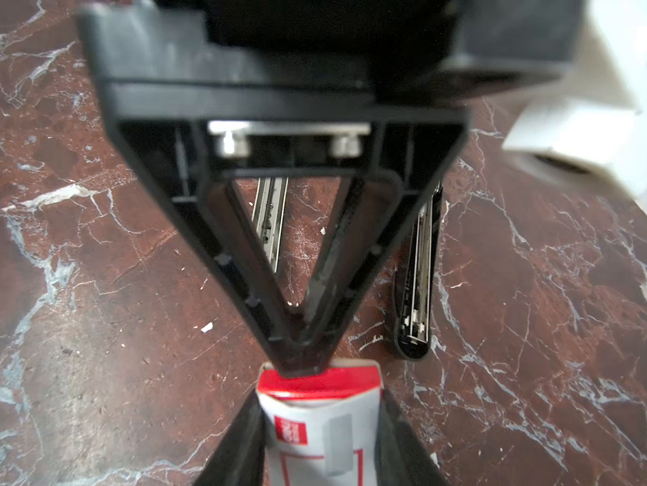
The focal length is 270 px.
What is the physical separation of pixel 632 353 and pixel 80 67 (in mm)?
569

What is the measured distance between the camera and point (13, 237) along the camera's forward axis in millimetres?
176

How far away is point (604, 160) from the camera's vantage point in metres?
0.071

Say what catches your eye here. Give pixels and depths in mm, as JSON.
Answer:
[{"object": "metal rail", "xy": [270, 219], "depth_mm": 224}]

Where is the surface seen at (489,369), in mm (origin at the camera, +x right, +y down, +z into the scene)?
(134, 96, 224)

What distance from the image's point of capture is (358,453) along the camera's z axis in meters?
0.084

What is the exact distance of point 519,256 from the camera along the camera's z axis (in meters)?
0.280

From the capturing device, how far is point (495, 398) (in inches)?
8.48

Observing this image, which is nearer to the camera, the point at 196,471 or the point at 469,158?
the point at 196,471

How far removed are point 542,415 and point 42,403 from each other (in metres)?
0.341

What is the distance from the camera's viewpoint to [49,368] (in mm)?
155

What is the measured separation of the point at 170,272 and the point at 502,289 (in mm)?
284

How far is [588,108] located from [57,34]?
391 millimetres

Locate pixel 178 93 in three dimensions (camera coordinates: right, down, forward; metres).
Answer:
(-0.022, -0.021, 0.041)

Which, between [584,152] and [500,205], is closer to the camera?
[584,152]

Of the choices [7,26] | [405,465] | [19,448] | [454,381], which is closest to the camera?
[405,465]

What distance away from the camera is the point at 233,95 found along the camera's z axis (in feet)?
0.139

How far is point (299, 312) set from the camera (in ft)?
0.310
